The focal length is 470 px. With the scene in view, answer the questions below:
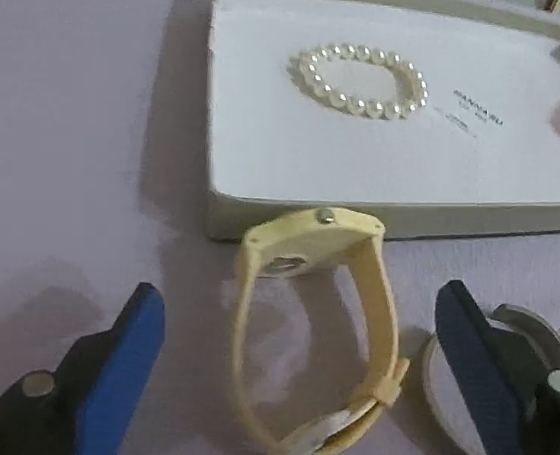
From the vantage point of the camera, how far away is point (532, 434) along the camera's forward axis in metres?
0.067

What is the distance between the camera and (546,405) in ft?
0.230

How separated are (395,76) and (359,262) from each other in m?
0.148

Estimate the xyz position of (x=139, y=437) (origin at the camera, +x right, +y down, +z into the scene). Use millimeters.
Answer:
(-45, 68, 134)

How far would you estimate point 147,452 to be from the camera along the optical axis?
13.2 cm

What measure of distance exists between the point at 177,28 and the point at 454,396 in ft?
0.835

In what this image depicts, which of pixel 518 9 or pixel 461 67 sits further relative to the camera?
pixel 518 9

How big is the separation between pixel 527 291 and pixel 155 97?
7.93 inches

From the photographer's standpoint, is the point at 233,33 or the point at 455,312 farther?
the point at 233,33

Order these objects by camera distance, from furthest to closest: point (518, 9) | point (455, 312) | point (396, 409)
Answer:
point (518, 9), point (396, 409), point (455, 312)

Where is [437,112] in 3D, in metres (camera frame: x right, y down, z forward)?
(0.089, -0.064, 0.247)

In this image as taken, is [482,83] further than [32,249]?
Yes

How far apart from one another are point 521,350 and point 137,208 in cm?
15.2

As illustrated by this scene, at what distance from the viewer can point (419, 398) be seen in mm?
151

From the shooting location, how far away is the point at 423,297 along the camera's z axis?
17.6 cm

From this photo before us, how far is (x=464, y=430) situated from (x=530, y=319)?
56mm

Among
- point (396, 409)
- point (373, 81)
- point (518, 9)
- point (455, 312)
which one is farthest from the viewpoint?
point (518, 9)

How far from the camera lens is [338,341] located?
6.36 inches

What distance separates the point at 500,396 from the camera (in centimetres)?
7.7

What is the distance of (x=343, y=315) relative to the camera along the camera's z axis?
168mm

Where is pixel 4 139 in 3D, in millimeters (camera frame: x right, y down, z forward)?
(-137, -39, 200)

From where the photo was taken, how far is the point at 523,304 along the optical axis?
17.7 cm

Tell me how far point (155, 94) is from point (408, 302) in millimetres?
160
